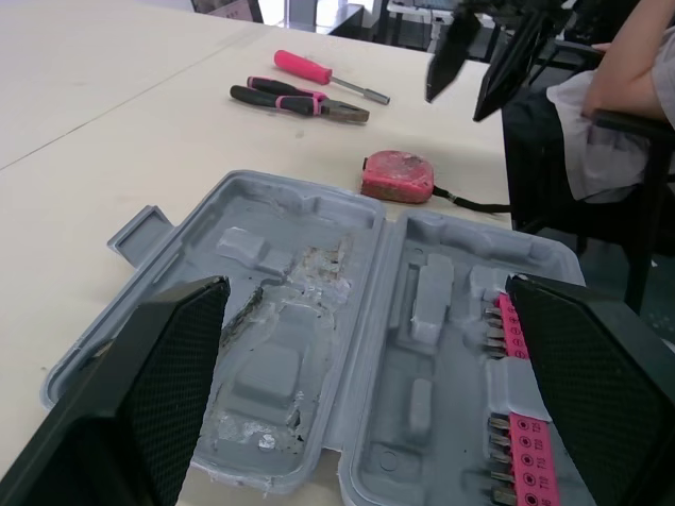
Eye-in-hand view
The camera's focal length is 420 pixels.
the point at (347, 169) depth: 14.8 inches
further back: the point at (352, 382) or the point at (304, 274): The point at (304, 274)
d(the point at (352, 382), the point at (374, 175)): 7.6 inches
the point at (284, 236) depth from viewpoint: 11.0 inches
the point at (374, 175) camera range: 13.4 inches
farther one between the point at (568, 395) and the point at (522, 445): The point at (522, 445)
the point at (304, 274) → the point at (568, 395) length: 7.4 inches
